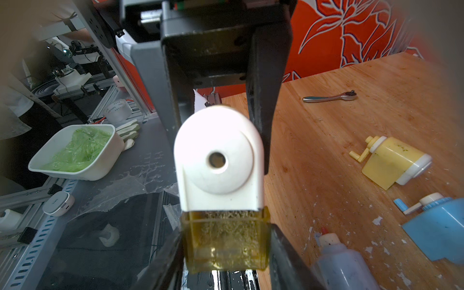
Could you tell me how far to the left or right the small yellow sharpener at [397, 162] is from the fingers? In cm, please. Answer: right 29.3 centimeters
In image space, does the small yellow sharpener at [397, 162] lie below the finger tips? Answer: no
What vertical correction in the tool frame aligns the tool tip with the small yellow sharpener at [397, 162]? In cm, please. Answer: down 6.8 centimeters
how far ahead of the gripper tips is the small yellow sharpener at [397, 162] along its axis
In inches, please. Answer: ~6.9 inches
